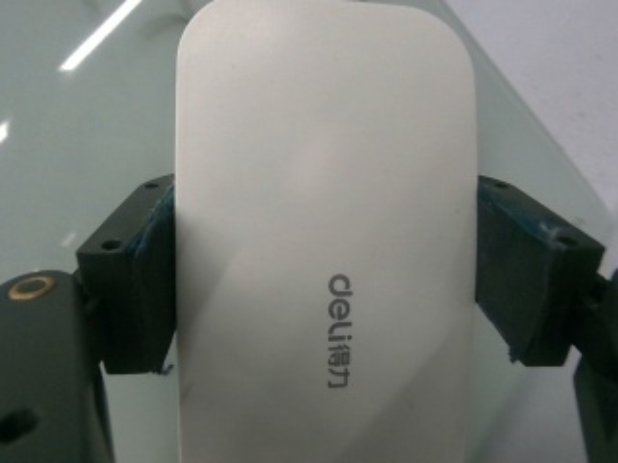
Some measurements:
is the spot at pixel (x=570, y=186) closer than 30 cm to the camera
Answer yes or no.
Yes.
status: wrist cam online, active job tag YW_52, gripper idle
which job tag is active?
The active job tag is YW_52.
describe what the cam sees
A pale, flat object with rounded corners and a deli logo sits between two dark gripper jaws, above a glassy greenish surface.
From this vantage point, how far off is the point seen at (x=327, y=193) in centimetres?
8.7
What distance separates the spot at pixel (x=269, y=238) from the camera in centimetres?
8.7
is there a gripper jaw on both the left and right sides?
Yes, there's one on each side.
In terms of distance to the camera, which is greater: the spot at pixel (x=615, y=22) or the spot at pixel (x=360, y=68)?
spot at pixel (x=615, y=22)
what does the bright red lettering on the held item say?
The lettering is grey, not red, and it reads "deli 得力".
